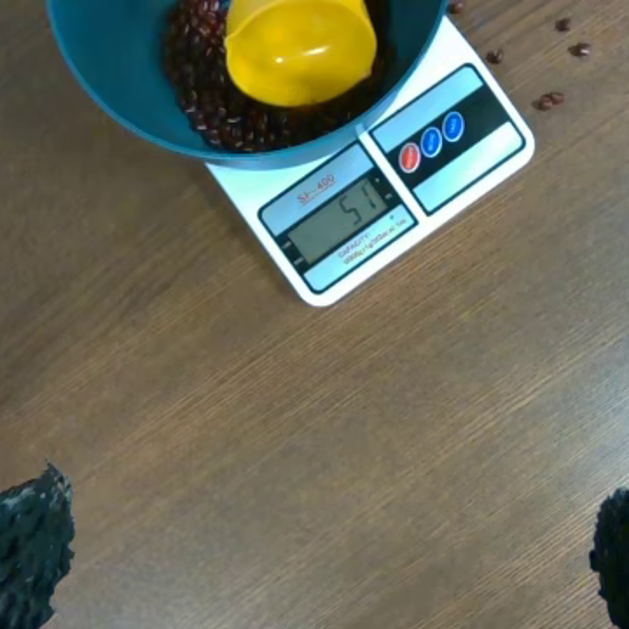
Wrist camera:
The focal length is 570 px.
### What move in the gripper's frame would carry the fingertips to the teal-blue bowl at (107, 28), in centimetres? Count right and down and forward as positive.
-10.8, -7.7, 22.0

